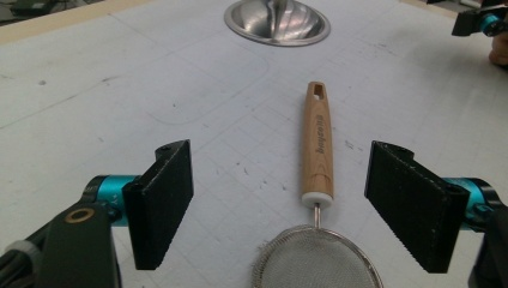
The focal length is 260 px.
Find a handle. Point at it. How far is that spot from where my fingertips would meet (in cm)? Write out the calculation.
Where the fingertips would meet: pixel (276, 161), depth ≈ 11.4 cm
Handle: pixel (318, 155), depth ≈ 18.8 cm
Forward = object depth - fingertip depth = 18.8 - 11.4 = 7.4 cm
Right of the fingertips ≈ 3.7 cm
Down from the fingertips ≈ 0.1 cm
Straight-line distance = sqrt(forward^2 + right^2 + down^2) = sqrt(7.4^2 + 3.7^2 + 0.1^2) = 8.3 cm
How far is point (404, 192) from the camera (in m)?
0.081
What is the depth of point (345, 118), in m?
0.244
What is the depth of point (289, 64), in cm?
29.6
